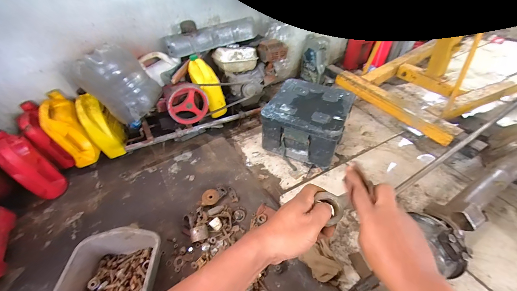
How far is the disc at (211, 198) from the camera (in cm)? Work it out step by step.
Edges: (201, 197), (219, 197)
True span ≈ 7.8 cm
Span in pixels = 219 - 201 = 18 px
Focal length ≈ 220 px
Depth = focal length × true span / span in pixels = 220 × 7.8 / 18 = 95.3 cm
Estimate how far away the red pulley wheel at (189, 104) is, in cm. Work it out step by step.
Edges: (166, 104), (208, 104)
True span ≈ 19.8 cm
Span in pixels = 208 - 166 = 42 px
Depth = focal length × true span / span in pixels = 220 × 19.8 / 42 = 103.7 cm
